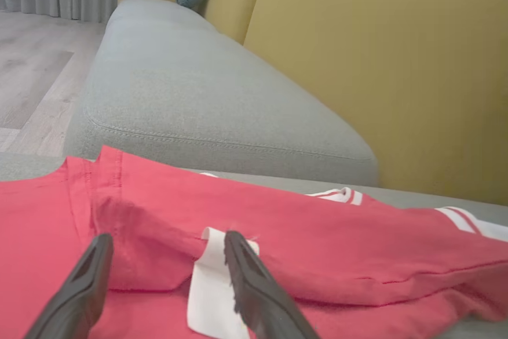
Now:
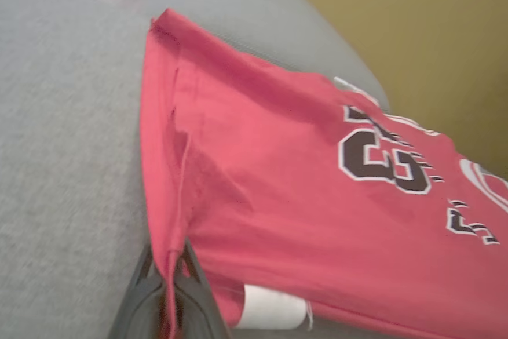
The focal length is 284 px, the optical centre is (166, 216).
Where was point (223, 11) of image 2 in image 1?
[156, 104]
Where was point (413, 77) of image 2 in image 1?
[387, 113]
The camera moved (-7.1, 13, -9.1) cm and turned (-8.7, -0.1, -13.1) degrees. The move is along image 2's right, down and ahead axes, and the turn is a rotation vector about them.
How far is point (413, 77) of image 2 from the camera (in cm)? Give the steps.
Same point in image 1: (387, 113)
Lens distortion: too large to triangulate
Estimated depth ≈ 60.0 cm
